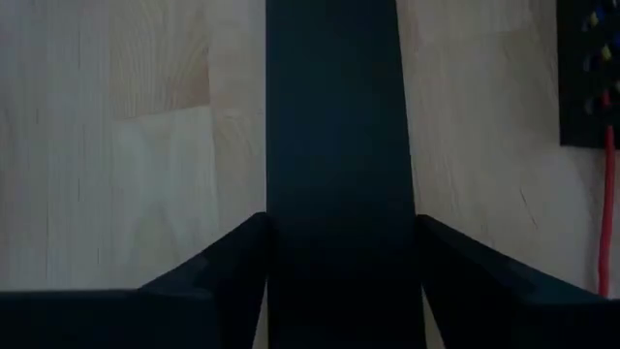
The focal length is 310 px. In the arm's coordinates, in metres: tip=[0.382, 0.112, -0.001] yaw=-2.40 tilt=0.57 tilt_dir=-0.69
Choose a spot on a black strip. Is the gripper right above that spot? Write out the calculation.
Black strip: at (345, 301)
Going straight down, the gripper lands at: (340, 229)
Error right in the image ≈ 0.001 m
Error up in the image ≈ -0.021 m
Image right, in the arm's axes = (cos(yaw), sin(yaw)) = (cos(-2.40), sin(-2.40)) = (-0.737, -0.675)
Image up, in the arm's axes = (-sin(yaw), cos(yaw)) = (0.675, -0.737)
Move = error right × image right + error up × image up = 0.001 × (-0.737, -0.675) + (-0.021) × (0.675, -0.737) = (-0.015, 0.015) m
Goal = tip + move = (0.382, 0.112) + (-0.015, 0.015) = (0.367, 0.127) m
Length of the move = √((-0.015)² + 0.015²) = 0.021 m
Lined up (within 0.02 m)? 0.021 ≥ 0.02, so no
